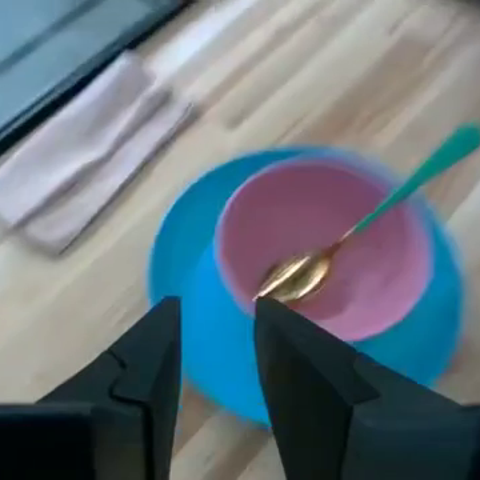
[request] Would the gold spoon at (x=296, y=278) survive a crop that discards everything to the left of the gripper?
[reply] yes
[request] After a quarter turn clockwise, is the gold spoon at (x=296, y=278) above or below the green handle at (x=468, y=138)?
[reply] above
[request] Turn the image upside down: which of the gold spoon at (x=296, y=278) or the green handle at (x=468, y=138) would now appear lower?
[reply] the green handle
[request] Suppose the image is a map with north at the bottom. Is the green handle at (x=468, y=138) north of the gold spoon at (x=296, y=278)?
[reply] no
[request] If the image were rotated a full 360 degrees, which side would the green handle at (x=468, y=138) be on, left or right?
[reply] right
